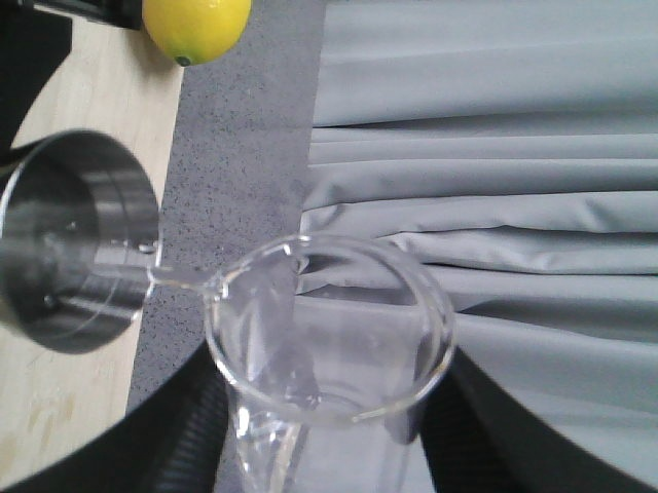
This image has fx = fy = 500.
(1) Find the depth of the point at 280,243. (in centimetres) A rough figure will do.
Solution: 11cm
(2) Give the depth of the point at 98,314 relative to the camera. (in centimetres) A rough figure will do.
Solution: 12cm
(3) Range to the point at 174,317? (in centimetres) A rough figure will do.
Solution: 39cm
(4) Estimate depth: the point at 531,405. (in centimetres) A rough figure will do.
Solution: 59cm
(5) Which is farther from the spot the photo was taken from, the point at 499,233 or the point at 269,295?
Solution: the point at 499,233
